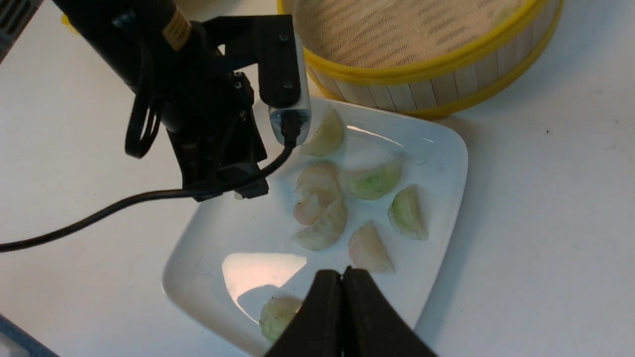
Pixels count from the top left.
- From this vantage point, how far off is the surface at 92,231?
- 51.2 centimetres
- Along the viewing direction, how far away is the surface at 527,122?
- 37.6 centimetres
- how far away is the surface at 545,34 from the camera in this shot
- 37.9 centimetres
- Can you measure the surface at 92,231 to the surface at 283,286?
- 25.7 centimetres
- Which one is more in the foreground, the surface at 592,33 or the surface at 277,76?
- the surface at 277,76
- Is distance camera to the surface at 345,154 smaller than 21 centimetres? Yes or no?
- no
